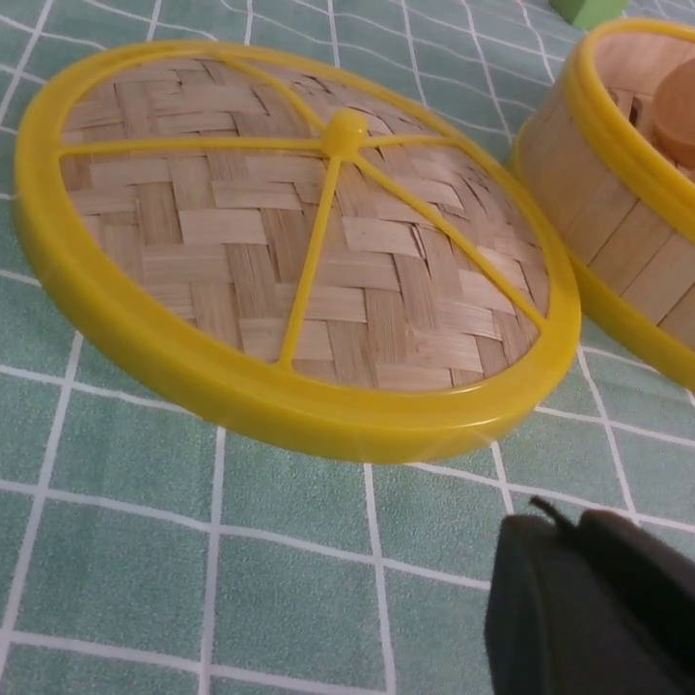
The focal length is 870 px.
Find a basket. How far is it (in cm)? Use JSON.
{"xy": [682, 232], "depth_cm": 32.3}
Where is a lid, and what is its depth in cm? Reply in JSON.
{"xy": [296, 241], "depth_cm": 28.8}
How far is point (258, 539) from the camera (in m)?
0.239
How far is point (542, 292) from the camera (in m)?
0.330
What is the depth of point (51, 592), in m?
0.211
